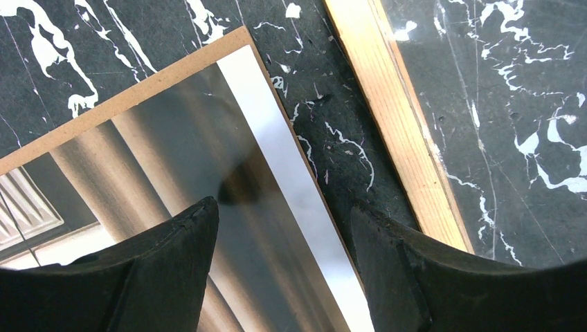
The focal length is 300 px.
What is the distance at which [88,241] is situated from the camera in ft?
0.582

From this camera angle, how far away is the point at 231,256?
0.548ft

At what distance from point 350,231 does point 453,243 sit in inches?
1.88

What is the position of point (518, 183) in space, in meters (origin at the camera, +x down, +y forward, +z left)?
(0.007, 0.136, -0.106)

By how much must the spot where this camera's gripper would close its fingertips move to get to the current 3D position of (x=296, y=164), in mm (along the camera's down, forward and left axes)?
(-20, -8, -6)

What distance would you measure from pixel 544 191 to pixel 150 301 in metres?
0.166

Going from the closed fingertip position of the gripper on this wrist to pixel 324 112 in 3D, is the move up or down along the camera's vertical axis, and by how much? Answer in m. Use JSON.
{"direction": "up", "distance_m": 0.044}

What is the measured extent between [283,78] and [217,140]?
43 millimetres

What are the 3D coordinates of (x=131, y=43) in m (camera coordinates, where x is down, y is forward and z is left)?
(-0.059, 0.139, 0.073)

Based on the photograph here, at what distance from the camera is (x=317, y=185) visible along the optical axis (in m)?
0.149

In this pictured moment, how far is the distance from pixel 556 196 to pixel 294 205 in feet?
0.397

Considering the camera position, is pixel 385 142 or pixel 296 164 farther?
pixel 296 164

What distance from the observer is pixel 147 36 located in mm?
137

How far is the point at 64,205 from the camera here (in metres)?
0.171

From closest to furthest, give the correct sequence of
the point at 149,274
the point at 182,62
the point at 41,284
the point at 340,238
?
the point at 41,284
the point at 149,274
the point at 182,62
the point at 340,238

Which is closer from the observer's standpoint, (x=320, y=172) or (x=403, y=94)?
(x=403, y=94)

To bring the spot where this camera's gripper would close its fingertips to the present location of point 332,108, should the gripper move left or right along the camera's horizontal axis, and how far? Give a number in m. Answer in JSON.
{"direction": "right", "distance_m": 0.023}

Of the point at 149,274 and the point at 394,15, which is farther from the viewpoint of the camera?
the point at 394,15

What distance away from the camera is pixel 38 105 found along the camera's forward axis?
0.515 feet

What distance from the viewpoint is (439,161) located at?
0.137 meters

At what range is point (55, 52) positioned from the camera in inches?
5.73

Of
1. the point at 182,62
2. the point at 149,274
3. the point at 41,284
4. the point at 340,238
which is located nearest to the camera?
the point at 41,284

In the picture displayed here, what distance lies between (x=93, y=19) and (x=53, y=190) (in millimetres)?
97

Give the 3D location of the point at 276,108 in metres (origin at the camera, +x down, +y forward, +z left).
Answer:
(-0.027, 0.134, 0.005)

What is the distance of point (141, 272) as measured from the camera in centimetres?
7.2

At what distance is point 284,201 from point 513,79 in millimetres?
112

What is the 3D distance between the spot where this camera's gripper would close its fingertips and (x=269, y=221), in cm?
1.4
